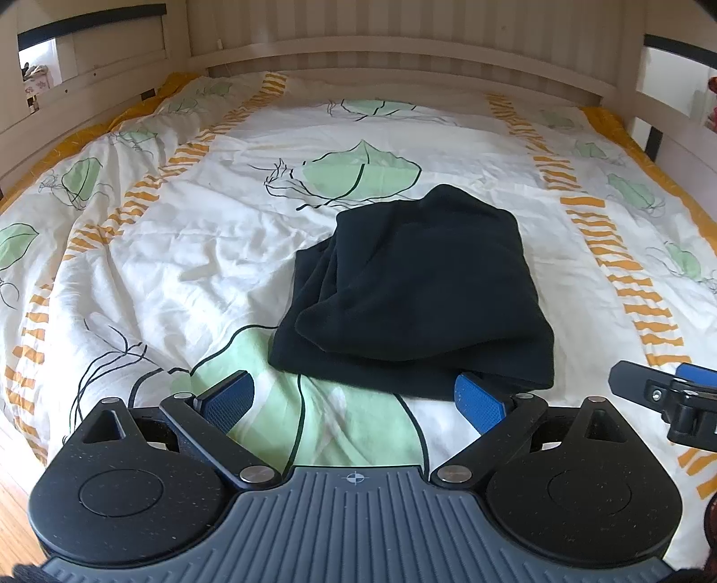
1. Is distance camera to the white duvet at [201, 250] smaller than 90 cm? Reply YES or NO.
YES
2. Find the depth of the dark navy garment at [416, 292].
about 25.5 cm
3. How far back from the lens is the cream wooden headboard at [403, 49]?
about 96.5 cm
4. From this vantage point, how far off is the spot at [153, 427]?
about 8.1 cm
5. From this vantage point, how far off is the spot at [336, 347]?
about 22.2 cm
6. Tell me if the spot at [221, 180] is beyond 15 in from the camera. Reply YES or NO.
YES
